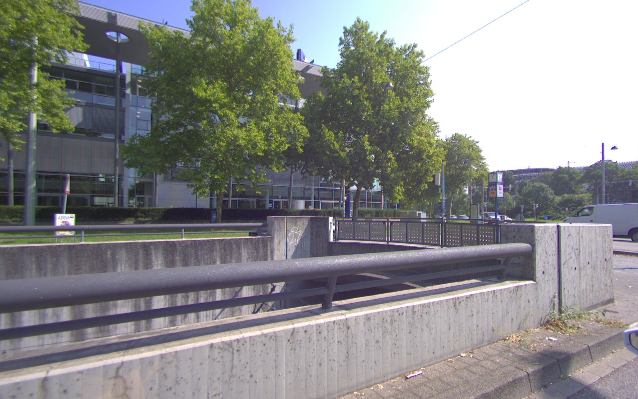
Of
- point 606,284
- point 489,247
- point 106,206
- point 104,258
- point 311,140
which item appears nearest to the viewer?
point 606,284

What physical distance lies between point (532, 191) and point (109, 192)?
7886cm

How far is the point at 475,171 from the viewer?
185ft

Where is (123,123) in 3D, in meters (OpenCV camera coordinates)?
(-22.37, -8.51, 37.00)

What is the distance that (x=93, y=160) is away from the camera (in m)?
36.7

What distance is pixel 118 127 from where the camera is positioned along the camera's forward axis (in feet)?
125

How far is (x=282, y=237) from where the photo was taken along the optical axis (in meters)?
10.6

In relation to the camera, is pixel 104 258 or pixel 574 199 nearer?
pixel 104 258

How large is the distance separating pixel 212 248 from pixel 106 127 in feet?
120

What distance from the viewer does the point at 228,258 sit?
9687mm

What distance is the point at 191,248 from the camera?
9.17 m

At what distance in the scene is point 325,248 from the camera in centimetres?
1090

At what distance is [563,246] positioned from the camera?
12.3m

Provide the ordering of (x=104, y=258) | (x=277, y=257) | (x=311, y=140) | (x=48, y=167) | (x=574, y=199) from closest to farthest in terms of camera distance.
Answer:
(x=104, y=258) → (x=277, y=257) → (x=311, y=140) → (x=48, y=167) → (x=574, y=199)

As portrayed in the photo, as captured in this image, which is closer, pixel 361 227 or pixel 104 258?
pixel 104 258

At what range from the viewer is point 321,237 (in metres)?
11.0

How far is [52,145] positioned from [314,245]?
3785 centimetres

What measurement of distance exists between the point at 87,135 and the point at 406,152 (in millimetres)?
34499

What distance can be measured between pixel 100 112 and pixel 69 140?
438 centimetres

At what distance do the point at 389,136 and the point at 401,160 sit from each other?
2.38 metres

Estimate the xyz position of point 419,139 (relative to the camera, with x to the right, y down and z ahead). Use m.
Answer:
(7.66, -4.69, 25.54)

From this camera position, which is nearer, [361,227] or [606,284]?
[606,284]

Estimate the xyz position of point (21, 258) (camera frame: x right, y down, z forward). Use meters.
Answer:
(-6.70, 1.22, 7.32)
